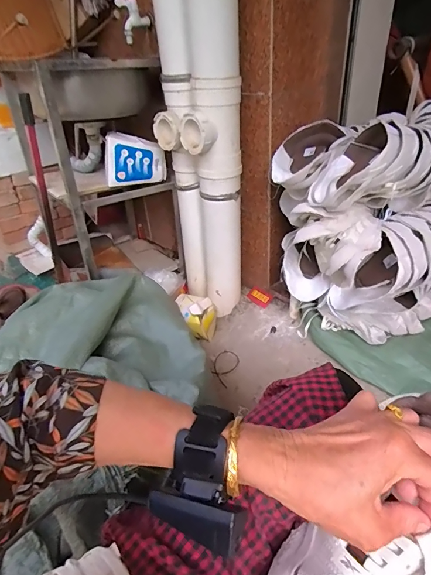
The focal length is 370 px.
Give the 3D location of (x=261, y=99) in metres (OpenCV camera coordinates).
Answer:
(0.110, -0.447, 0.870)

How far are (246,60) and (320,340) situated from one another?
2.299ft

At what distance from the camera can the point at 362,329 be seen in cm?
87.0

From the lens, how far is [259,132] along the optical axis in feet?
3.018

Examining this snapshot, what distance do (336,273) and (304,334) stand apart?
25.4cm

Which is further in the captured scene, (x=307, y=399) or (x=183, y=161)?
(x=183, y=161)

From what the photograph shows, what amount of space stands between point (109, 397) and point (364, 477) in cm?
18.2

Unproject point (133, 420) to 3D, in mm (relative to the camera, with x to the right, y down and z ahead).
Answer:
(-59, 95, 264)

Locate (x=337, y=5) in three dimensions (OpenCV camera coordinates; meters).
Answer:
(0.291, -0.675, 0.870)

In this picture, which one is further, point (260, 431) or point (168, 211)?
point (168, 211)

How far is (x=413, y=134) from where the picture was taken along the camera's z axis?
2.381 feet

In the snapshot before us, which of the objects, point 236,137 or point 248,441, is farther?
point 236,137

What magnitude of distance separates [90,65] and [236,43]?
0.363 meters

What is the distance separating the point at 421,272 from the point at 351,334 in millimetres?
249

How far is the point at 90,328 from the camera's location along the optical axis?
2.442 feet

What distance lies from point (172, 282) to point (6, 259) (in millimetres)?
751

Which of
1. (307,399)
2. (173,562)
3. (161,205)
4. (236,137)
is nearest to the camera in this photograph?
(173,562)

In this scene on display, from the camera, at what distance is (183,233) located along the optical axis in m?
1.183

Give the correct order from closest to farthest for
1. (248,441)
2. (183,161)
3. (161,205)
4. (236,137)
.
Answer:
(248,441)
(236,137)
(183,161)
(161,205)

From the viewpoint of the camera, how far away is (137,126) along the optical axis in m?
1.116

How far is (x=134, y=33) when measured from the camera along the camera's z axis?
1.071m

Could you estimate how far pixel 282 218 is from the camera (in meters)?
1.023

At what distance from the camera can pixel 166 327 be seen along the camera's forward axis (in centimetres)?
84.8
